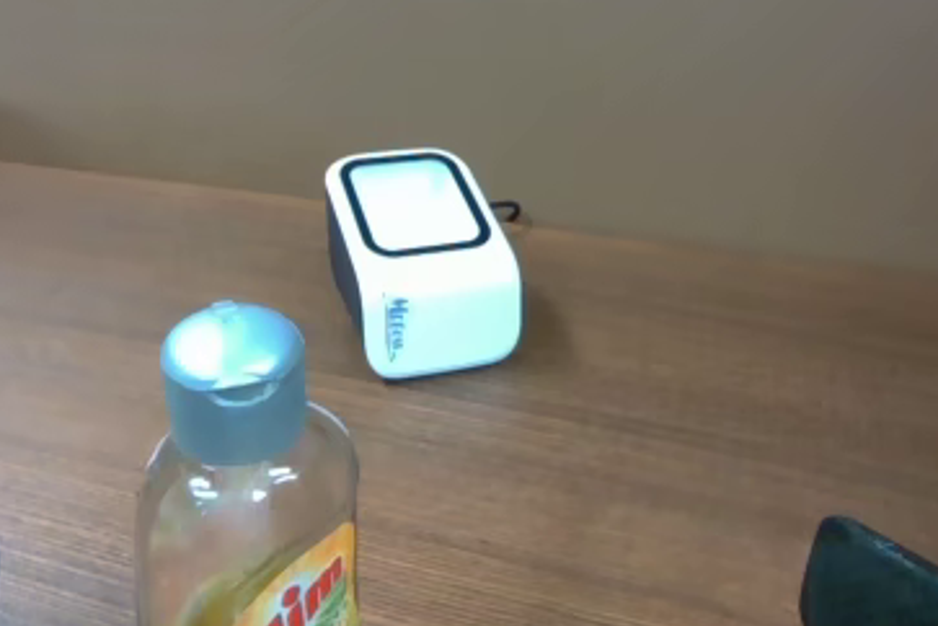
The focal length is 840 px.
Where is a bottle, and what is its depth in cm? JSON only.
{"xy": [244, 544], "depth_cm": 18.6}
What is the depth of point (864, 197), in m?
0.56
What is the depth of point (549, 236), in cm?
62.2
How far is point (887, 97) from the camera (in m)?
0.53
